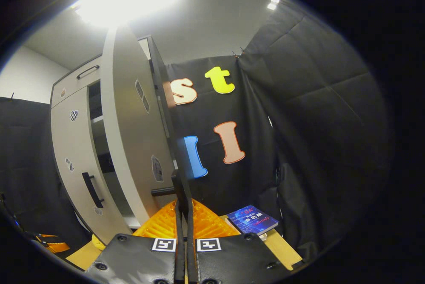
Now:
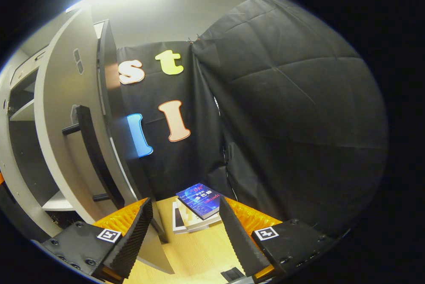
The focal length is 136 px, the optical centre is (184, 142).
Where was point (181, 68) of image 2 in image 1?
[232, 86]
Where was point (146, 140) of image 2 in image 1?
[201, 162]
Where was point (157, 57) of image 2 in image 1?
[206, 75]
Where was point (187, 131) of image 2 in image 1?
[242, 154]
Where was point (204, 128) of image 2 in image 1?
[258, 150]
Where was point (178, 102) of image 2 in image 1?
[233, 124]
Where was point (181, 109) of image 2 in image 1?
[236, 130]
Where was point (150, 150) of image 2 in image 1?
[205, 172]
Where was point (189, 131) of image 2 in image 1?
[243, 153]
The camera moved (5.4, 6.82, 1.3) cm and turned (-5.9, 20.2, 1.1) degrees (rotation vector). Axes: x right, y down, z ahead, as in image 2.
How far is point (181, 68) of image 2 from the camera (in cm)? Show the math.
In image 1: (232, 86)
Lens distortion: too large to triangulate
Depth by eye ≈ 93.2 cm
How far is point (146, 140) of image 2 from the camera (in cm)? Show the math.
In image 1: (201, 162)
Lens distortion: small
Corrected for the turn = (201, 162) rotated by (5.9, -20.2, -1.1) degrees = (153, 148)
Disparity in y = 148 - 140 = 8 px, too small to triangulate
Depth by eye ≈ 84.4 cm
